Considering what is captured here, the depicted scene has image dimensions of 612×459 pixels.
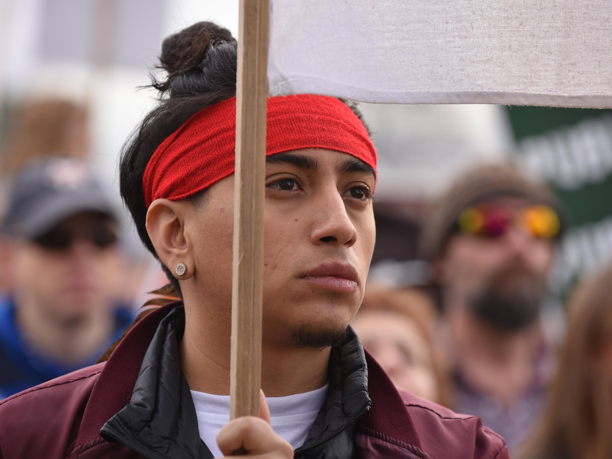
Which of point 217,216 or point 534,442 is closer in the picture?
point 217,216

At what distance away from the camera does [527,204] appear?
35.7 ft

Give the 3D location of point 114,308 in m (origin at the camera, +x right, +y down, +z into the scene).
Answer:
(-1.21, 0.50, 10.77)

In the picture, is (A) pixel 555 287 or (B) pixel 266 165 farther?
(A) pixel 555 287

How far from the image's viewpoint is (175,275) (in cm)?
495

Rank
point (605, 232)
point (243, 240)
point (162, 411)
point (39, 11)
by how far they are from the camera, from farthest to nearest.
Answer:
point (39, 11)
point (605, 232)
point (162, 411)
point (243, 240)

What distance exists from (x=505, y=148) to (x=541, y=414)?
657 centimetres

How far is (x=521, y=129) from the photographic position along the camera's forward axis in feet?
48.5

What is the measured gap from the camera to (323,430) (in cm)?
465

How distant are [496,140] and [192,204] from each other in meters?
12.8

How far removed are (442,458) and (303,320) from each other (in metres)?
0.60

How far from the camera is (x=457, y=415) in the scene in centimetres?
510

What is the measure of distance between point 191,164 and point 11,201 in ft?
18.5

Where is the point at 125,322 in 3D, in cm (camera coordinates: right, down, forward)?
(-113, 59, 1070)

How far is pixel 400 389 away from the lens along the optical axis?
552cm

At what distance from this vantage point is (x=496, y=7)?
4.39 meters

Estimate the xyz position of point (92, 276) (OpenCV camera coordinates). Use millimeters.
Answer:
(-1202, 265, 9597)

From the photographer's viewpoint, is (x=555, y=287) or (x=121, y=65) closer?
(x=555, y=287)

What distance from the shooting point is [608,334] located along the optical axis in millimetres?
8670

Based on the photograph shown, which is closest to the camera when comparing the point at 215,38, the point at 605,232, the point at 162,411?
the point at 162,411

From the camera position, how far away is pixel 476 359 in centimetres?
1071

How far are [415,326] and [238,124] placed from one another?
17.8ft

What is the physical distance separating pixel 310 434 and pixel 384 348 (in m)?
3.91
